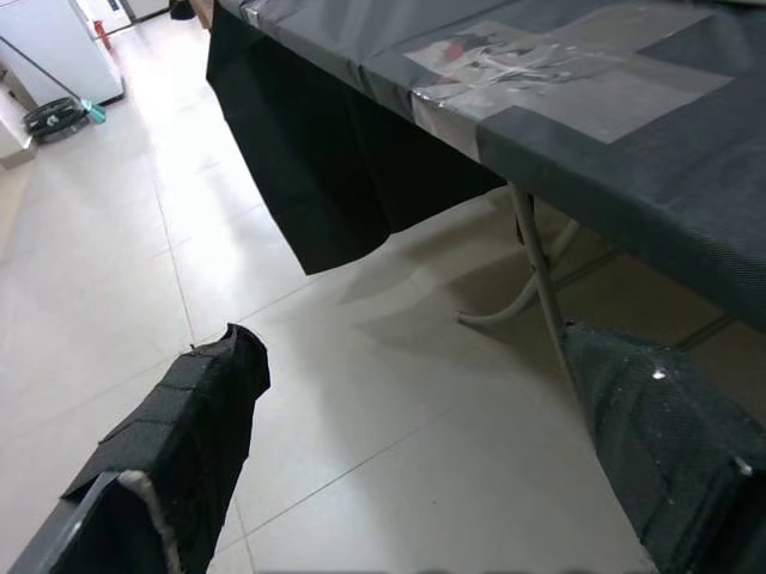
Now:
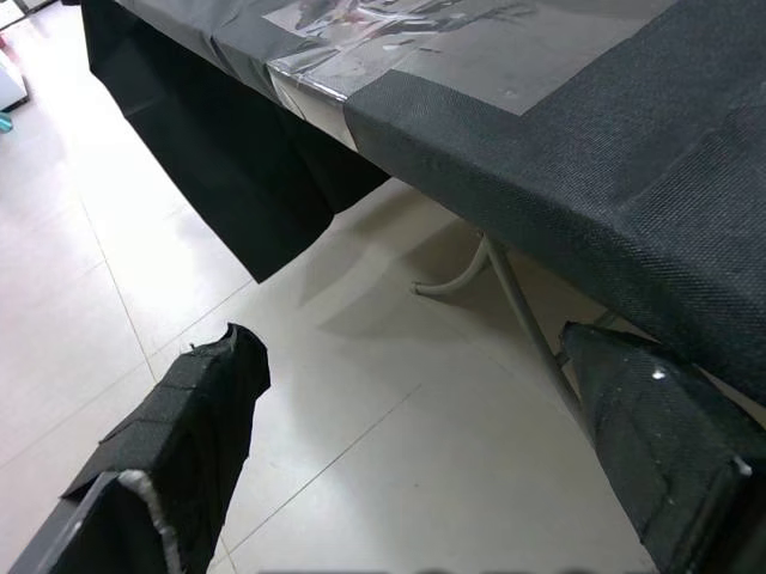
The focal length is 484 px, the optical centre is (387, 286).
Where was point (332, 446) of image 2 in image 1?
[357, 451]
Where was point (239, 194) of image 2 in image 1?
[312, 203]
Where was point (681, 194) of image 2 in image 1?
[709, 195]
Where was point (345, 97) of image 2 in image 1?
[479, 120]
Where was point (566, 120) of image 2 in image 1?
[641, 149]
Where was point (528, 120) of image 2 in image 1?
[614, 147]
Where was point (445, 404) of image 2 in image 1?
[472, 429]
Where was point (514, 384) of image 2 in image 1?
[540, 420]
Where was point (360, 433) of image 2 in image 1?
[386, 442]
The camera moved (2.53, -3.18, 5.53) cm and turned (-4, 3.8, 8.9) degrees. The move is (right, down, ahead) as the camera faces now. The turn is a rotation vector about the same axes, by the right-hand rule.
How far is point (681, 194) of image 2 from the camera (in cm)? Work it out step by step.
Match in image 1: (709, 195)
Lens distortion: small
Corrected for the turn = (709, 195) rotated by (4, -3.8, -8.9) degrees = (650, 118)
Parallax in y = 118 − 194 = -76 px
Pixels from centre = 118 − 286 = -168 px
Depth = (focal length × move down − pixels from centre × move ahead) ÷ parallax = (484 × (-3.18) − (-168) × 5.53) ÷ (-76) = (-1539.12 − (-929.04)) ÷ (-76) = -610.08 ÷ (-76) = 8.0 cm
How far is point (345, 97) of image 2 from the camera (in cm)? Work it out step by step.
Match in image 1: (479, 120)
Lens distortion: small
Corrected for the turn = (479, 120) rotated by (4, -3.8, -8.9) degrees = (418, 73)
Parallax in x = 418 − 345 = 73 px
Pixels from centre = 418 − 387 = 31 px
Depth = (focal length × move right − pixels from centre × move ahead) ÷ parallax = (484 × 2.53 − 31 × 5.53) ÷ 73 = (1224.52 − 171.43) ÷ 73 = 1053.09 ÷ 73 = 14.4 cm
